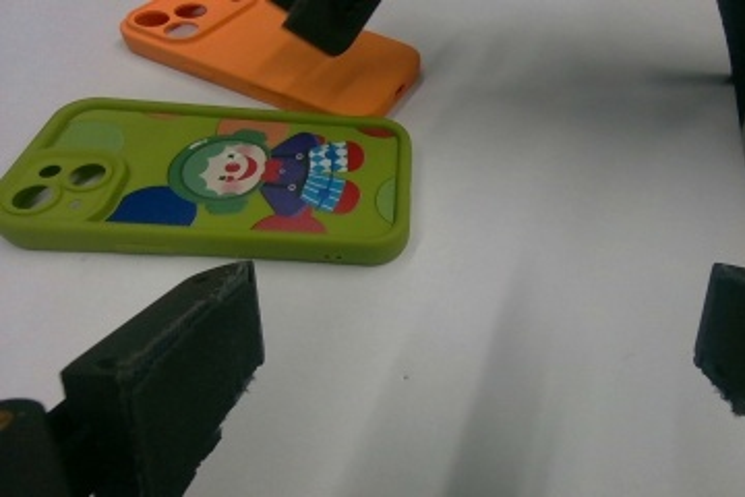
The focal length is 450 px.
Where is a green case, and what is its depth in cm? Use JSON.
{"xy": [207, 181], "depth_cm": 17.8}
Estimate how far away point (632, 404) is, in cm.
15.4
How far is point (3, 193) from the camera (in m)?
0.16
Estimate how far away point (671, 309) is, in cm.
18.0
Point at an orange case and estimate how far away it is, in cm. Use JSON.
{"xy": [270, 56], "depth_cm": 23.3}
